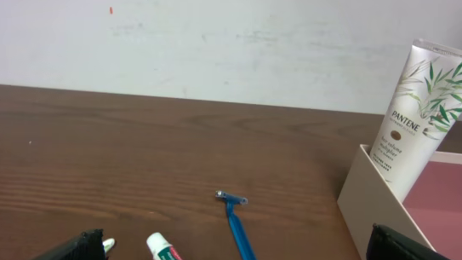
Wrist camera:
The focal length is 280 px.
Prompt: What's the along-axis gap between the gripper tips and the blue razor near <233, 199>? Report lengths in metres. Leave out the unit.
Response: 0.213

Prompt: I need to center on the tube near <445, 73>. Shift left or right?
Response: right

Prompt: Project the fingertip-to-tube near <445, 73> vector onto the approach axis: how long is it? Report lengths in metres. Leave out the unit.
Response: 0.164

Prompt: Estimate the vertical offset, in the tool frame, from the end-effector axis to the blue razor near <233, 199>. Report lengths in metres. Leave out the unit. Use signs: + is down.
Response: 0.146

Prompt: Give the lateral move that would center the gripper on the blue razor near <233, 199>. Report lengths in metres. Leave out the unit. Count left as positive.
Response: -0.003

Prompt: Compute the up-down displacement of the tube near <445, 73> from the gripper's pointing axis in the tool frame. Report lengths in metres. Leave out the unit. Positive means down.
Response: -0.023

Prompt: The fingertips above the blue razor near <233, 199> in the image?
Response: no

